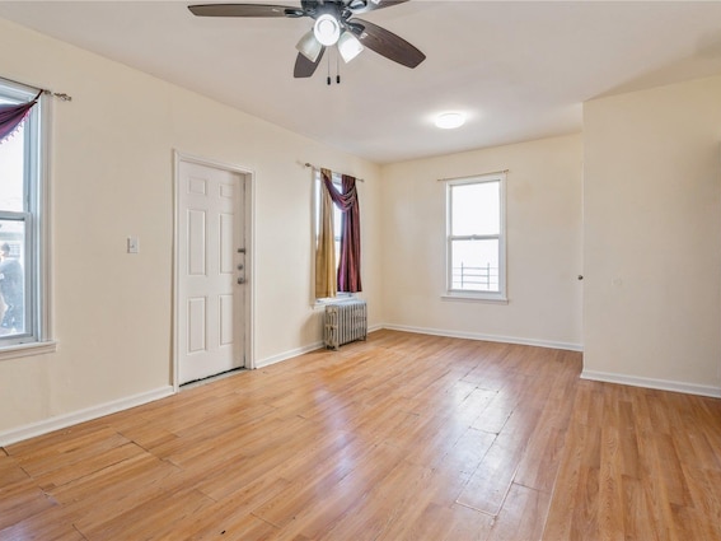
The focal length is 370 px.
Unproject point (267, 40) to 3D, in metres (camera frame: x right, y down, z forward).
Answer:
(-0.65, -1.61, 2.64)

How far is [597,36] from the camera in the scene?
2562 mm

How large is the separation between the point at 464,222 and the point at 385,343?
2.14 meters

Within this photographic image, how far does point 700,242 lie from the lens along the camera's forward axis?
3216mm

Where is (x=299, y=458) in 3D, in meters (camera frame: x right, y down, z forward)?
(-0.36, 1.12, 2.23)

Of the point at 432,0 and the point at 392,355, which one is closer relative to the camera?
the point at 432,0

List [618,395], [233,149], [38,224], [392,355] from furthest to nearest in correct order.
[392,355] → [233,149] → [618,395] → [38,224]

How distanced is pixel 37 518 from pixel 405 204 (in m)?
5.33

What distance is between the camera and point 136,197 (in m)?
3.07

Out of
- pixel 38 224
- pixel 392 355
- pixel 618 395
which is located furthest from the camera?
pixel 392 355

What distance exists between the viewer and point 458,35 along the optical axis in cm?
256

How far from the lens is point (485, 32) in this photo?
2.53 meters

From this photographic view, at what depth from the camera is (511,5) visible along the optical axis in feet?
7.38

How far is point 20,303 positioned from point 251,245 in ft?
6.25

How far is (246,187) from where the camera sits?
4.05 metres

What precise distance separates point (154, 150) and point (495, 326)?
4559 mm

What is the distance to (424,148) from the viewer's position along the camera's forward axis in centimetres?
527

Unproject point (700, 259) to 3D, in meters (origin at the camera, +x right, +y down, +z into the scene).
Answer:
(2.96, -0.10, 3.22)

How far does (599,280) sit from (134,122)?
4.38 m

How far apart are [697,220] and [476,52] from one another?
2.43m

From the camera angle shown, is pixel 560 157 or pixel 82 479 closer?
pixel 82 479

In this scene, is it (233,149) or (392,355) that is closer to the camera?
(233,149)

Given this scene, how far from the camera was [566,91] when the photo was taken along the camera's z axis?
134 inches
